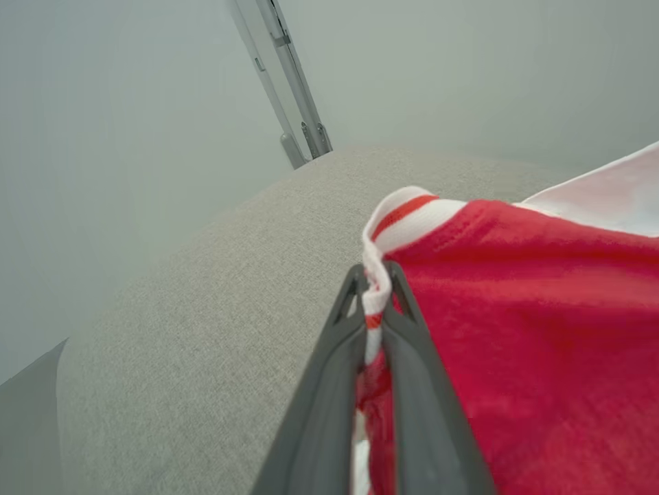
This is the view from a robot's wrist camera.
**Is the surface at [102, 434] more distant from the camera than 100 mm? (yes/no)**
yes

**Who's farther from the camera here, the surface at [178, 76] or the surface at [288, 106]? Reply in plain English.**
It would be the surface at [288, 106].

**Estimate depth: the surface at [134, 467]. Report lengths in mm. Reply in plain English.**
It's about 236 mm away.

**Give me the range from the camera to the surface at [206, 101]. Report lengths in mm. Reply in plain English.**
933 mm or so.

